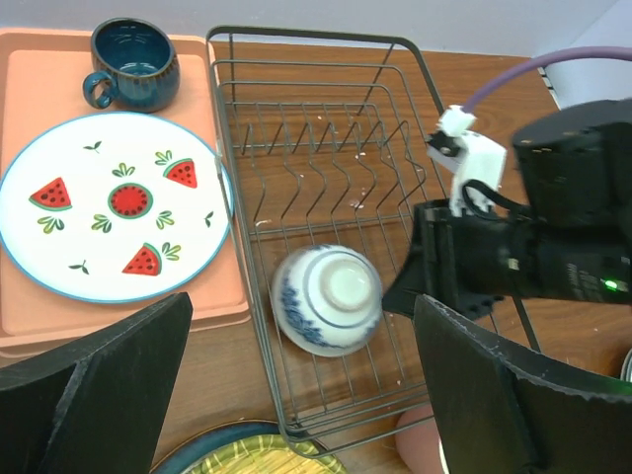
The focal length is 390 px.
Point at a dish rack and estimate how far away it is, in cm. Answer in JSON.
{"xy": [323, 135], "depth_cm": 51.1}
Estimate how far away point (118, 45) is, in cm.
40.8
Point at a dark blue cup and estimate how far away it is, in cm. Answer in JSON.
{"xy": [134, 59], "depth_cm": 42.4}
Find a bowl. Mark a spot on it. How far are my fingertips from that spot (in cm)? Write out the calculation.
Where the fingertips would meet: at (301, 303), depth ≈ 14.8 cm
Bowl: at (326, 300), depth ≈ 35.7 cm
Ahead = object depth - fingertip depth = 35.7 - 14.8 = 20.9 cm
Right of the fingertips ≈ 1.2 cm
Down from the fingertips ≈ 3.2 cm
Total distance = sqrt(ahead^2 + right^2 + down^2) = sqrt(20.9^2 + 1.2^2 + 3.2^2) = 21.2 cm
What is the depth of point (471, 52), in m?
0.681
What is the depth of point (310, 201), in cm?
47.3
